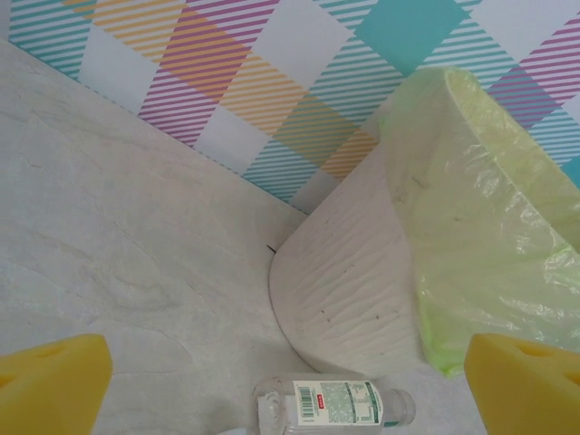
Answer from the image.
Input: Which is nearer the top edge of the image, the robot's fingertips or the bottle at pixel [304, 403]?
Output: The robot's fingertips are closer to the top edge than the bottle at pixel [304, 403].
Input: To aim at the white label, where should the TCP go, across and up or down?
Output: Move 3.7 centimeters to the right and 22.8 centimeters down to align with the white label.
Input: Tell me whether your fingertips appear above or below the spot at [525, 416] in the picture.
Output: The fingertips appear above the spot at [525, 416] in the picture.
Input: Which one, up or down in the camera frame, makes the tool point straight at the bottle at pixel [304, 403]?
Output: Shift down.
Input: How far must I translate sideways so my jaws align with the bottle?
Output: 1.8 centimeters to the right, roughly.
